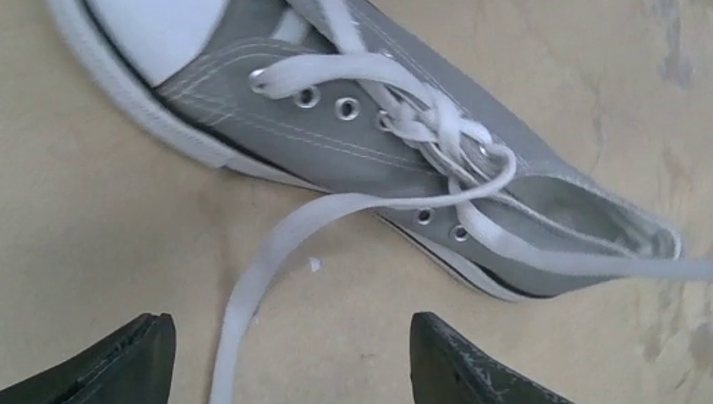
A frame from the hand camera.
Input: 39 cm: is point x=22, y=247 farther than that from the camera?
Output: No
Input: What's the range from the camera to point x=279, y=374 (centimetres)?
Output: Point x=279, y=374 sits about 23.4 cm away.
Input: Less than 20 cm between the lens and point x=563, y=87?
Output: No
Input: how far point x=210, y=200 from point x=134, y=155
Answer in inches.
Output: I get 1.3 in.
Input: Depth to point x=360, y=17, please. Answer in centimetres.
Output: It's 21.1 cm away.
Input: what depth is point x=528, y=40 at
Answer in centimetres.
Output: Its depth is about 31.8 cm.
